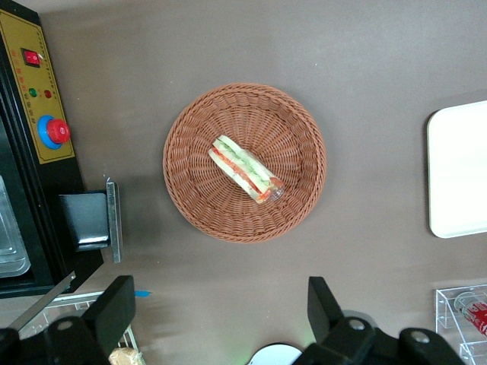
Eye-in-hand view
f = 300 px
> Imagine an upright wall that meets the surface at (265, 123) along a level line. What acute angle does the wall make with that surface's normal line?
~4 deg
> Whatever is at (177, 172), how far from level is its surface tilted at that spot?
~57 deg
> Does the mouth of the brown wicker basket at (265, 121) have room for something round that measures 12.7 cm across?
yes
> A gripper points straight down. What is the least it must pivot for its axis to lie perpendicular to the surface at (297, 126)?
~61 deg
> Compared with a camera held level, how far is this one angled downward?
~75 deg
